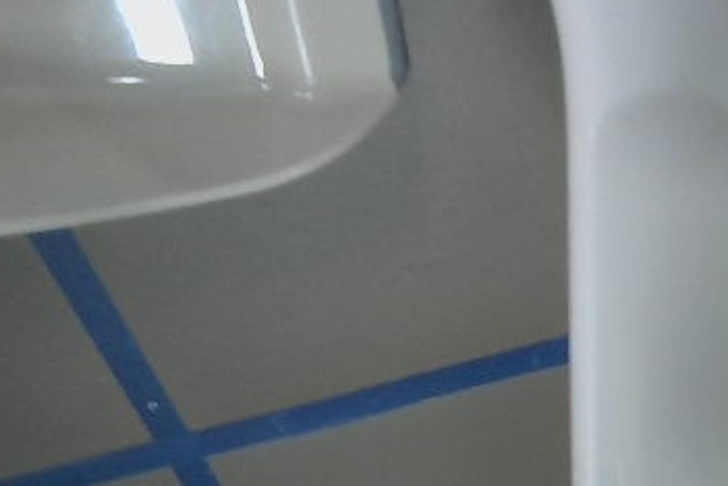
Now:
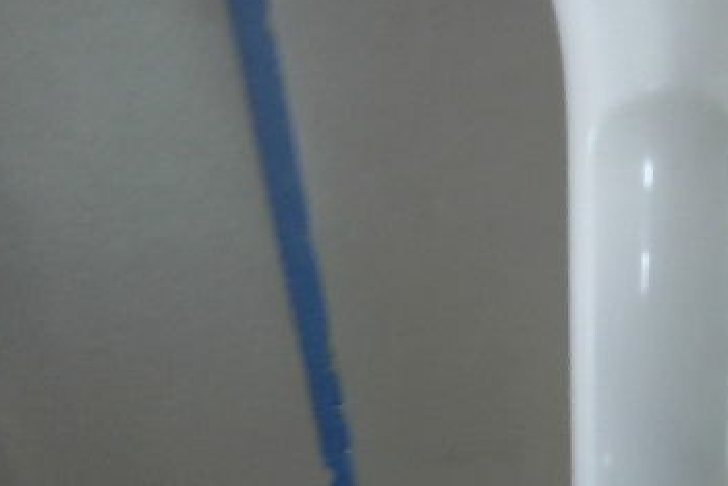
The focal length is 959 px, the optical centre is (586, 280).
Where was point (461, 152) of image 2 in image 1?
out of view
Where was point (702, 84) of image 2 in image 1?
moved
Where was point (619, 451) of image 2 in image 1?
moved
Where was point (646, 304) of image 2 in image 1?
moved
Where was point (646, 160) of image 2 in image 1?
moved
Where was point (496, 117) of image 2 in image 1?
out of view
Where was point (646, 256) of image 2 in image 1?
moved
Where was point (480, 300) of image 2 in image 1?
out of view
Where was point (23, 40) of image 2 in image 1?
out of view
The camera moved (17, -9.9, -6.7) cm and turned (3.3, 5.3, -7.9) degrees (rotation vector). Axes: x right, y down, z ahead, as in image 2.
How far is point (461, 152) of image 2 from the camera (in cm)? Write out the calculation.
In image 1: out of view, so can't triangulate
Estimated depth ~ 25.7 cm
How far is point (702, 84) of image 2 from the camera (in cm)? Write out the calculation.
In image 1: it moved, so can't triangulate
Estimated depth ~ 12.5 cm
